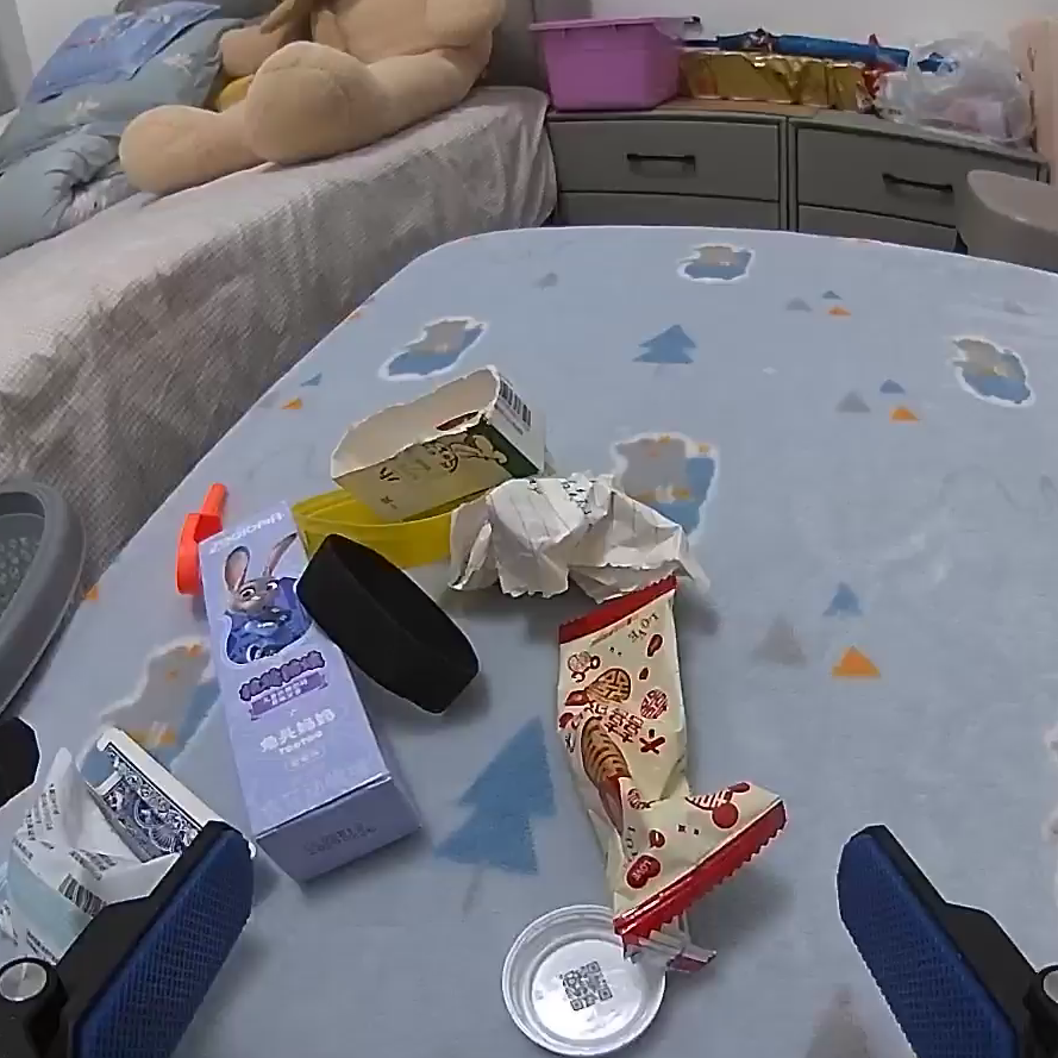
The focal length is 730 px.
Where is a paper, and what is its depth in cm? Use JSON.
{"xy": [530, 534], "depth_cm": 23.0}
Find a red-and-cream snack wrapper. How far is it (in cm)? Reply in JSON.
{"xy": [668, 840], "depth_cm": 15.5}
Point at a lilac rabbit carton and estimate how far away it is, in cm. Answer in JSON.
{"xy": [324, 803], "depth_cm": 18.5}
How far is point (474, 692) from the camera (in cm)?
24.7
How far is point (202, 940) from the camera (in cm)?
8.8
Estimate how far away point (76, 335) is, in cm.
53.3
